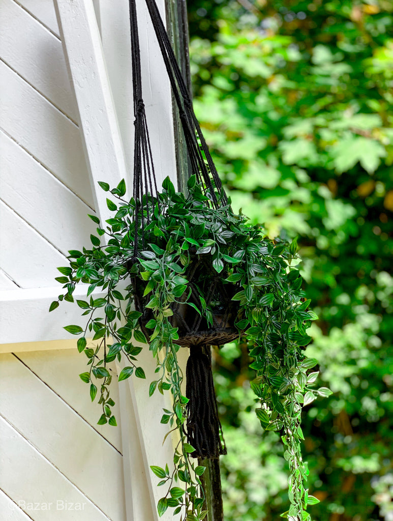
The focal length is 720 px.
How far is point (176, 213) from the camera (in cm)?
128.1
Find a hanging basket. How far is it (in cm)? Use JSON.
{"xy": [198, 313], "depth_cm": 127.3}
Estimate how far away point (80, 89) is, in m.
1.45
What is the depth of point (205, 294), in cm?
127.8
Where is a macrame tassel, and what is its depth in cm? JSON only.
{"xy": [202, 405], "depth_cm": 133.0}
